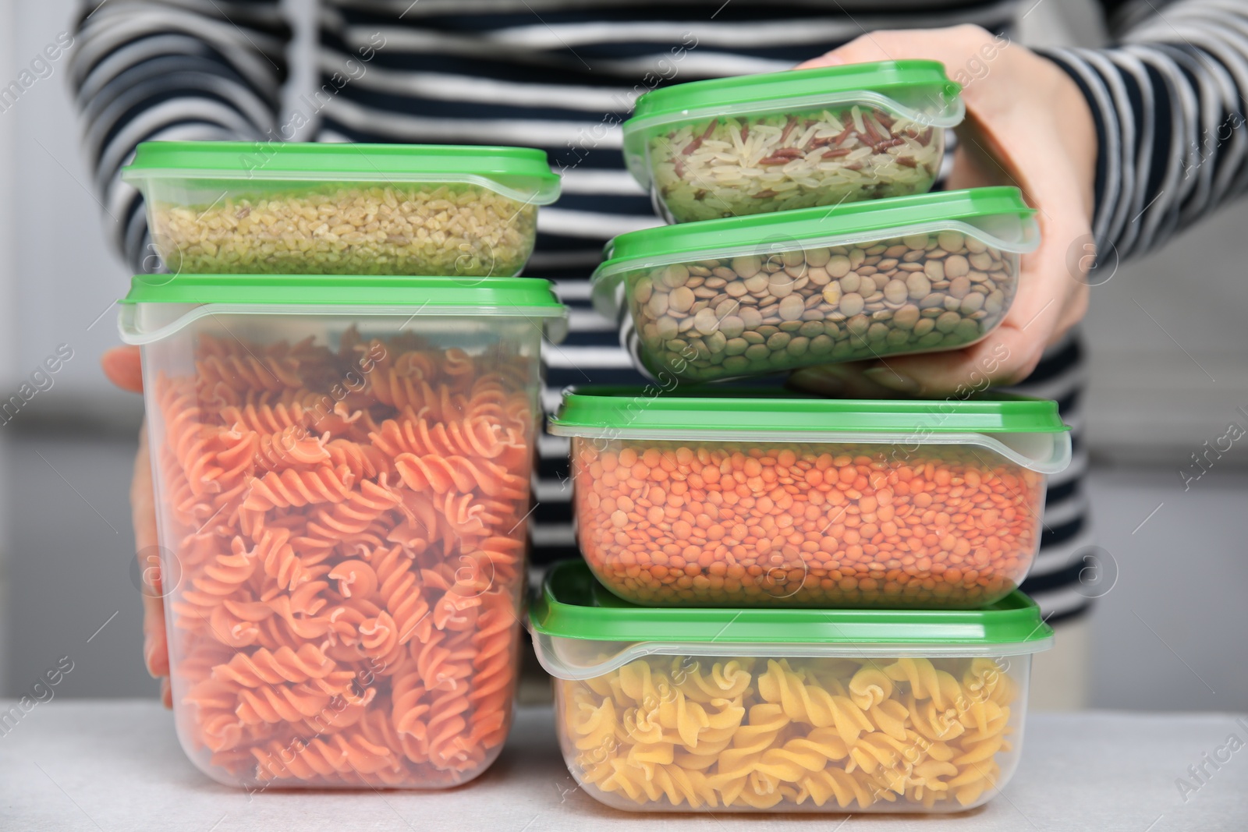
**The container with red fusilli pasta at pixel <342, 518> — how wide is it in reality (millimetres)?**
160 millimetres

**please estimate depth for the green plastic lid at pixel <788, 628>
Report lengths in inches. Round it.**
18 inches

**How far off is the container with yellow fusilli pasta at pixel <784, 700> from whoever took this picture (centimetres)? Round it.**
45 centimetres

